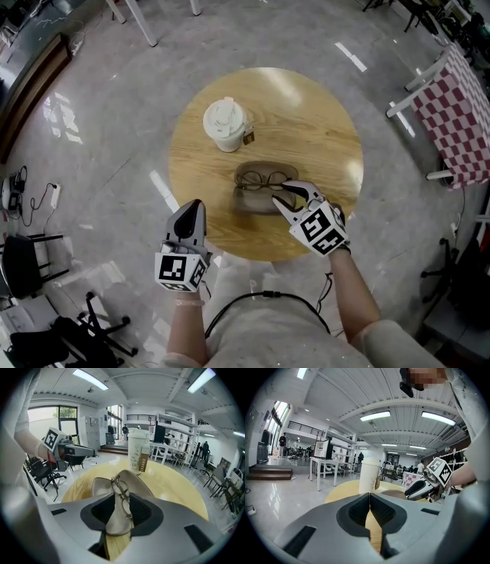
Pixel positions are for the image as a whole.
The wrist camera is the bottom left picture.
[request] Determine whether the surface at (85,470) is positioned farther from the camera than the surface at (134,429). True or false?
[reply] true
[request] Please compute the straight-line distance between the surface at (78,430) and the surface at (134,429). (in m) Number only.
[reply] 3.43
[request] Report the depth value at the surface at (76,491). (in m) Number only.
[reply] 0.17
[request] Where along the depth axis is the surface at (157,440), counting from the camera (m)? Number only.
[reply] 1.41
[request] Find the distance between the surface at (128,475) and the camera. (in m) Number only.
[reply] 0.19
